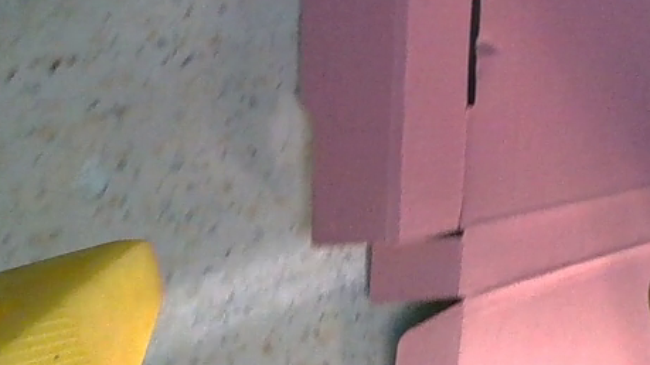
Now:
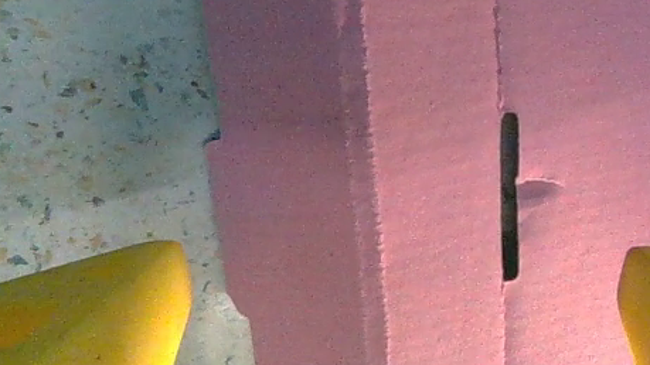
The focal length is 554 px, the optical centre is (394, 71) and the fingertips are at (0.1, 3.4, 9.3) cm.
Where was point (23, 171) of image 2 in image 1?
out of view
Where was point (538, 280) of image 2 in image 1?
[485, 110]
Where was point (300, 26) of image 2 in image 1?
out of view
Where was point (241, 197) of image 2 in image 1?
[315, 23]
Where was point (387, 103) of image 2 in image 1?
out of view
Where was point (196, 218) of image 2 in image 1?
[281, 34]
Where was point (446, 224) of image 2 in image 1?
[440, 59]
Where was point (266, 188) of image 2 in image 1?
[334, 19]
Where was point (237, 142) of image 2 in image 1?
out of view
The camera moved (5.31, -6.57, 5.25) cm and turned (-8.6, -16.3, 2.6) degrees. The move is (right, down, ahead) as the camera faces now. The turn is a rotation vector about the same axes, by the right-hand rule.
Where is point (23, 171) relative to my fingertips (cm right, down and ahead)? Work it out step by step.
Same point in image 1: out of view, so can't triangulate
Depth by eye: about 10.2 cm
Right of the camera = (x - centre x) * depth / focal length = (23 - 394) * 10.2 / 554 = -6.8 cm
Down from the camera = (y - centre y) * depth / focal length = (171 - 71) * 10.2 / 554 = 1.8 cm
From the fingertips = (right, down, depth) - fingertips = (-6.8, 1.8, 10.2) - (0.1, 3.4, 9.3) = (-6.9, -1.6, 0.9) cm
Between the fingers? no
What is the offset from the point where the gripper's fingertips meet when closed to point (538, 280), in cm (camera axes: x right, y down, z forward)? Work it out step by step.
Same point in image 1: (485, 110)
Lens distortion: small
With the camera's turn undone = (485, 110) rotated by (8.6, 16.3, -2.6) degrees = (660, 17)
Shift in y = 17 - 280 = -263 px
Pixels from centre = 17 - 71 = -54 px
Depth = (focal length * move down - pixels from centre * move ahead) / shift = (554 * (-6.57) - (-54) * 5.25) / (-263) = (-3639.78 - (-283.5)) / (-263) = -3356.28 / (-263) = 12.8 cm
Right of the camera = (x - centre x) * depth / focal length = (538 - 394) * 12.8 / 554 = 3.3 cm
Down from the camera = (y - centre y) * depth / focal length = (280 - 71) * 12.8 / 554 = 4.8 cm
From the fingertips = (right, down, depth) - fingertips = (3.3, 4.8, 12.8) - (0.1, 3.4, 9.3) = (3.2, 1.4, 3.5) cm
Between the fingers? no
